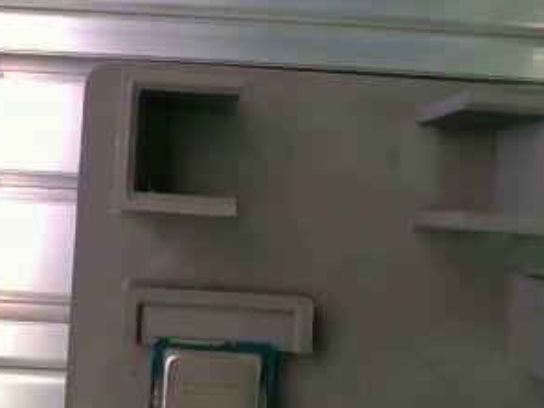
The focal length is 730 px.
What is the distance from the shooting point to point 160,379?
8.69 inches

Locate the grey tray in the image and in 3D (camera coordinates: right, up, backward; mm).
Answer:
[419, 328], at (47, -40, -245)

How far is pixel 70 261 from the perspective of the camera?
23.6cm

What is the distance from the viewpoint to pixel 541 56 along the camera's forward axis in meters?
0.257

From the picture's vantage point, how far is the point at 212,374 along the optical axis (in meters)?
0.222

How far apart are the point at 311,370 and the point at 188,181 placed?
0.238 feet

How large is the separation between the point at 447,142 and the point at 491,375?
7.7cm

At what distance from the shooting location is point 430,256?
0.245 metres

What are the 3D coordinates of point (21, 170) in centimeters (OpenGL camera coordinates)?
(-8.3, 1.1, -23.4)

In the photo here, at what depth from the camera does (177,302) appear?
0.223 metres

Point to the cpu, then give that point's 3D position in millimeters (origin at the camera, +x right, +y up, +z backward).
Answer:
[212, 401], at (-18, -59, -222)

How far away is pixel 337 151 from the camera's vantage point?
0.789 ft

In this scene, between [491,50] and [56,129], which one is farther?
[491,50]

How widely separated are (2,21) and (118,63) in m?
0.043

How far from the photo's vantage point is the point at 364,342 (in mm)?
242

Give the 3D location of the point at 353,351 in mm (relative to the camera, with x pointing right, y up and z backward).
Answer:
(26, -47, -242)

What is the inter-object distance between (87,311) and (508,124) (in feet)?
0.470
